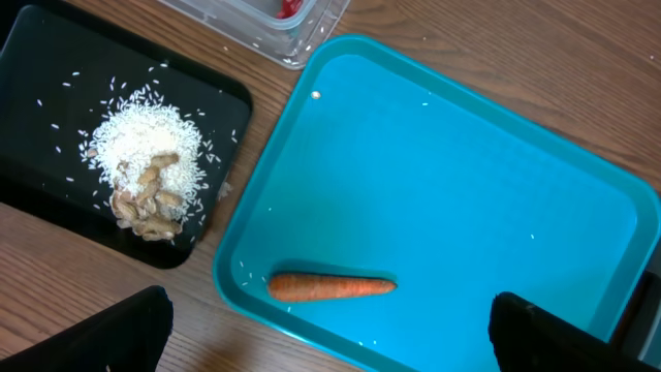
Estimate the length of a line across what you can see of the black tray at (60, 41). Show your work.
Real size ≈ 20.1 cm
Opposite edges: (58, 224), (137, 37)
Size in the image = √((137 − 58)² + (224 − 37)²) = 203 px
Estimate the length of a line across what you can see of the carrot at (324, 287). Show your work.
Real size ≈ 12.7 cm
Opposite edges: (269, 287), (395, 287)
Size in the image = 395 − 269 = 126 px
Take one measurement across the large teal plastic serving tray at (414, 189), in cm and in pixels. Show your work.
Real size ≈ 41.2 cm
Opposite edges: (263, 154), (613, 329)
Size in the image = √((613 − 263)² + (329 − 154)²) = 391 px
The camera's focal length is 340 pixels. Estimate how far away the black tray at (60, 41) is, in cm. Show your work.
Depth = focal length × real size ÷ size in the image = 340 × 20.1 ÷ 203 = 33.7 cm
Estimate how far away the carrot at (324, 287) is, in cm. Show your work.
Depth = focal length × real size ÷ size in the image = 340 × 12.7 ÷ 126 = 34.3 cm
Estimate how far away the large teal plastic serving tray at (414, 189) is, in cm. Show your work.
Depth = focal length × real size ÷ size in the image = 340 × 41.2 ÷ 391 = 35.8 cm
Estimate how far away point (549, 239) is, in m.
0.361
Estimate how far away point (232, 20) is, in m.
0.320
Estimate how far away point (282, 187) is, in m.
0.345
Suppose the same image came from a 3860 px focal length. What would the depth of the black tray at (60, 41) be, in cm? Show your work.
Depth = focal length × real size ÷ size in the image = 3860 × 20.1 ÷ 203 = 382.2 cm
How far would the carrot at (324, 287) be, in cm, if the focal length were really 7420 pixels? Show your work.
Depth = focal length × real size ÷ size in the image = 7420 × 12.7 ÷ 126 = 747.9 cm
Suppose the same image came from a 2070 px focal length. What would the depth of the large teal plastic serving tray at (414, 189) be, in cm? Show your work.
Depth = focal length × real size ÷ size in the image = 2070 × 41.2 ÷ 391 = 218.1 cm
